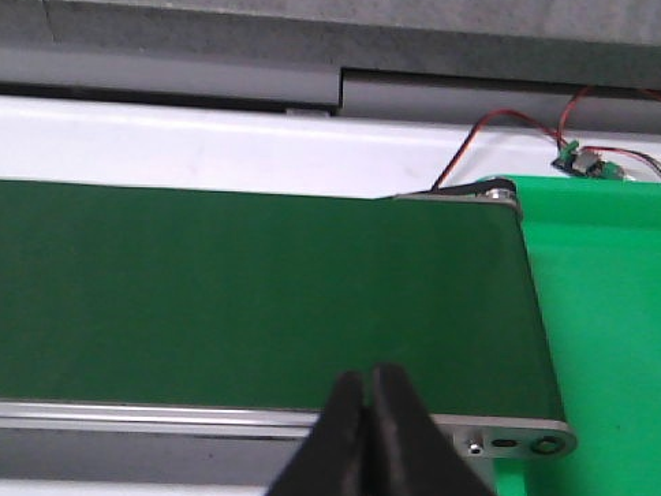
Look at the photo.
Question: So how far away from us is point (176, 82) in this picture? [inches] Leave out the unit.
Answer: 22.8

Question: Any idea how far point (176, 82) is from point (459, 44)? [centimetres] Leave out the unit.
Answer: 24.0

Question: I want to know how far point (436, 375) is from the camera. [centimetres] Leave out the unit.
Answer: 32.0

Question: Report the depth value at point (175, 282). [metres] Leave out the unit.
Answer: 0.358

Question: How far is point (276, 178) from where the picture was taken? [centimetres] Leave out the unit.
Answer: 52.2

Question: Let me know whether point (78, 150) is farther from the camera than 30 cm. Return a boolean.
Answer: True

